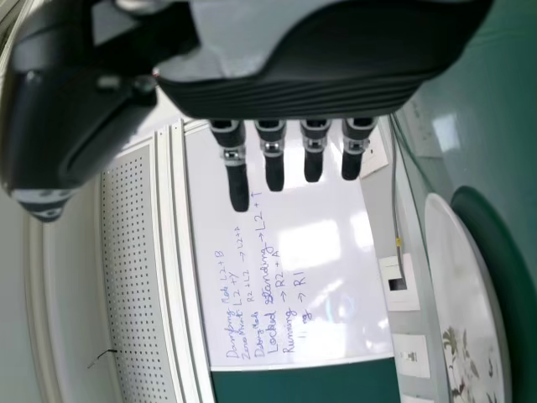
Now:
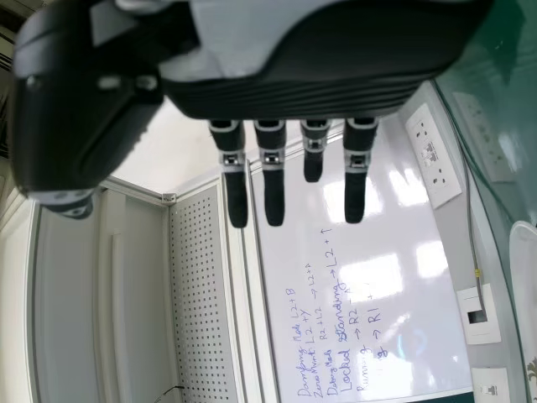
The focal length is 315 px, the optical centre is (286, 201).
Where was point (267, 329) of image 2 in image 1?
[196, 291]
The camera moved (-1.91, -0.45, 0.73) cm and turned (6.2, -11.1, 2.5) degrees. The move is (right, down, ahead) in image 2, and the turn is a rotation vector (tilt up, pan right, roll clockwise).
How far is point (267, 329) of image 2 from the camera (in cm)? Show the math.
Same point in image 1: (196, 291)
Lens distortion: too large to triangulate
Depth ≈ 80.5 cm
